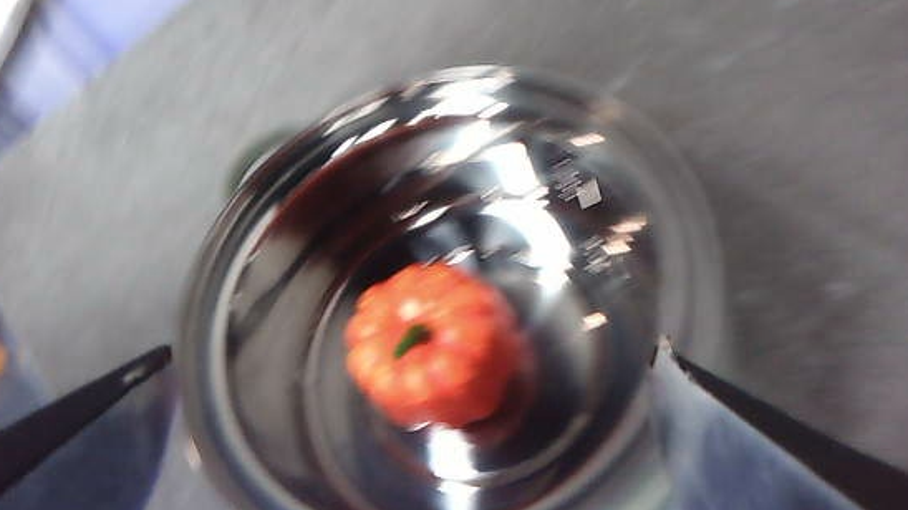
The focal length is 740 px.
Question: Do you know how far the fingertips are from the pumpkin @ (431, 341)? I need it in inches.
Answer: Close to 7.9 inches.

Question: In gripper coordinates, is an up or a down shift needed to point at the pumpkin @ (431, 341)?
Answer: It's down in the gripper's frame.

